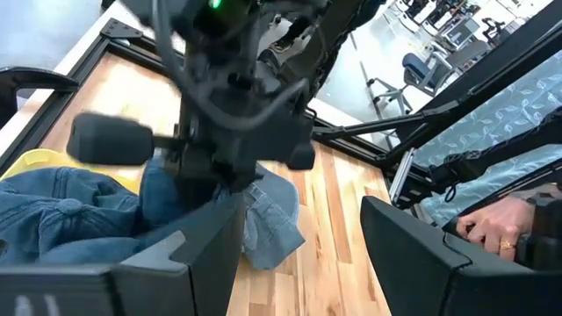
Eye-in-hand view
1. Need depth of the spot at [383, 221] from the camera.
3.5 in
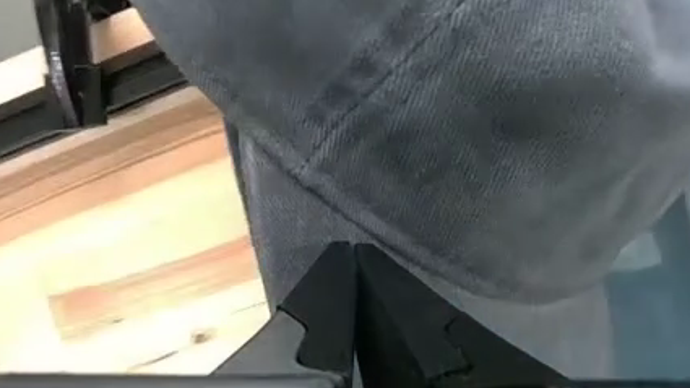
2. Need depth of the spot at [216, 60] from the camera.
4.1 in
